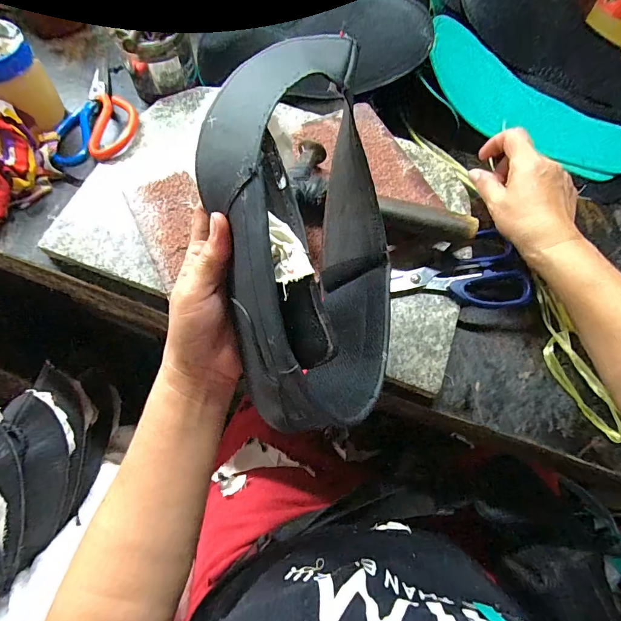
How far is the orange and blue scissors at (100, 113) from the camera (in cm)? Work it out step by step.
Edge pixels: (112, 71), (51, 161)
Actual size parallel to the image plane ≈ 12.7 cm
Size in pixels = sqrt((112 - 51)^2 + (161 - 71)^2) = 109 px
Focal length ≈ 380 px
Depth = focal length * actual size / size in pixels = 380 * 12.7 / 109 = 44.3 cm
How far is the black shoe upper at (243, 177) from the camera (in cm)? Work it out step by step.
Edge pixels: (268, 48), (325, 429)
Actual size parallel to the image plane ≈ 27.0 cm
Size in pixels = sqrt((325 - 268)^2 + (429 - 48)^2) = 385 px
Depth = focal length * actual size / size in pixels = 380 * 27.0 / 385 = 26.6 cm
